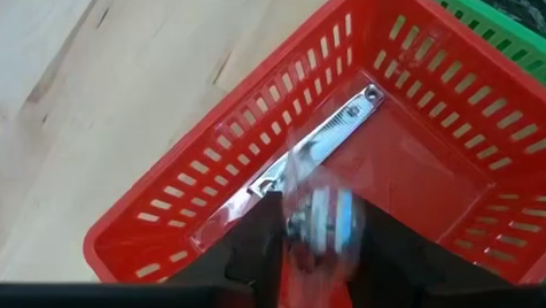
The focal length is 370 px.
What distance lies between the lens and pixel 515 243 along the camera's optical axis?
13.0 cm

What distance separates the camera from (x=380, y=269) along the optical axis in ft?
0.238

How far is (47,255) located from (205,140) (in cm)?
11.9

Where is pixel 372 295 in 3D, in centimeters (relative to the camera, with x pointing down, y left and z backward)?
(2.9, -2.1, -7.7)

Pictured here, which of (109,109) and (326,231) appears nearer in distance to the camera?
(326,231)

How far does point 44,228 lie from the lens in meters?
0.195

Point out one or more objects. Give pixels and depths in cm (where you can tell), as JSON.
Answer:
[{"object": "blurred clear-wrapped silvery tube", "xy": [321, 217]}, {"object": "red basket", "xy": [199, 197], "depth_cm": 16.6}]

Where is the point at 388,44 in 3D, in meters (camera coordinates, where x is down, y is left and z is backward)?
(-0.048, -0.051, -0.160)

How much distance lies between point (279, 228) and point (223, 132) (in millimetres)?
70

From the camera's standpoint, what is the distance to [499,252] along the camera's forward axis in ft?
0.435

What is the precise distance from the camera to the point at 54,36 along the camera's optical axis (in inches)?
8.48

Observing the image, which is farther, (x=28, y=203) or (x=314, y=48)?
(x=28, y=203)

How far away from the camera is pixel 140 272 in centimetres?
14.0

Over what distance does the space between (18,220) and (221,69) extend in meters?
0.133

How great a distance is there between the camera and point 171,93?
7.88 inches

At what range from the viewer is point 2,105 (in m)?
0.211

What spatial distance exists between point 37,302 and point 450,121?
0.167 metres
